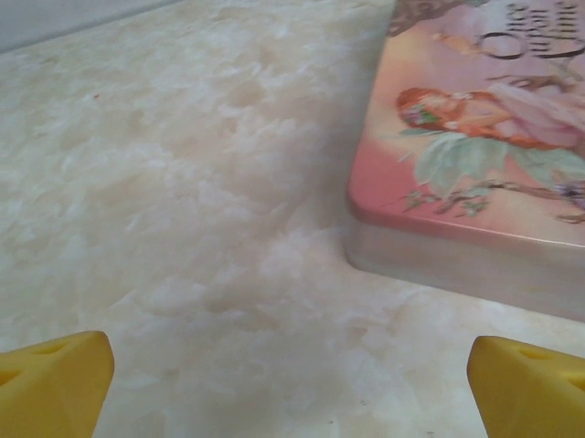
Q: What's the camera depth reading for pixel 458,376? Tell me briefly.
A: The camera is 0.207 m from pixel 458,376.
Q: What is the depth value of pixel 13,332? Tell me briefly.
A: Roughly 0.254 m.
Q: In this picture, how far from the camera is pixel 424,79? Tell me briefly.
A: Roughly 0.210 m from the viewpoint.
Q: Report the depth value at pixel 552,386. Tell me briefly.
A: It's about 0.066 m away.
Q: Can you tell how far pixel 265,135 is from the camera? Tell me briefly.
A: Depth: 0.317 m.
